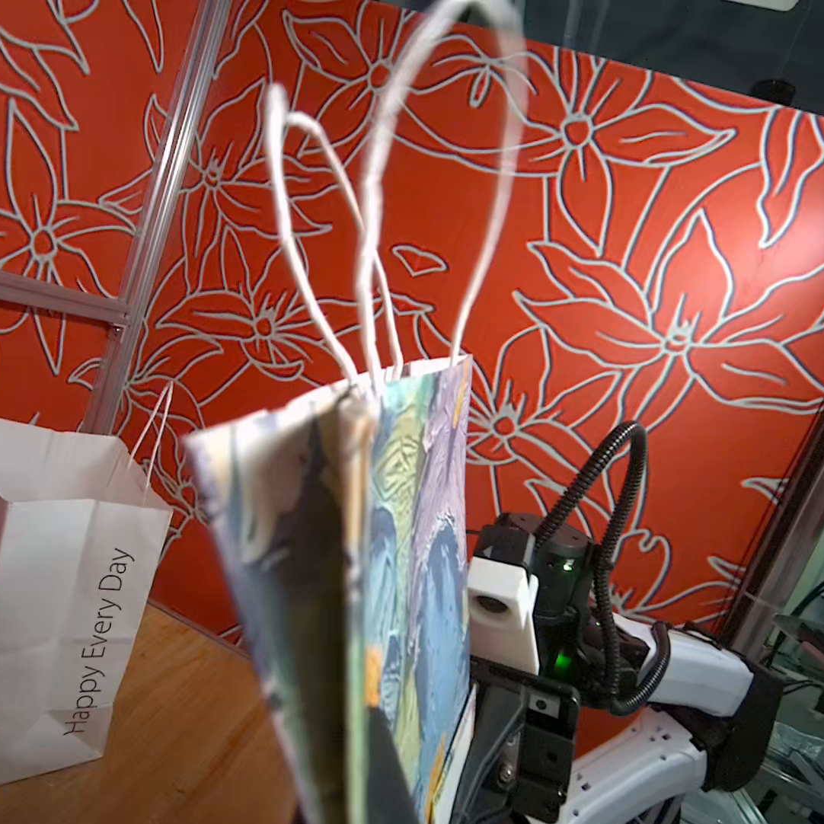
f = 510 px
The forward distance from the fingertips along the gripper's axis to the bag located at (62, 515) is 12 inches.
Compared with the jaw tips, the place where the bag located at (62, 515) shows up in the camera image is higher.
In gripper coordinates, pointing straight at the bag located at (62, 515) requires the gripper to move down.
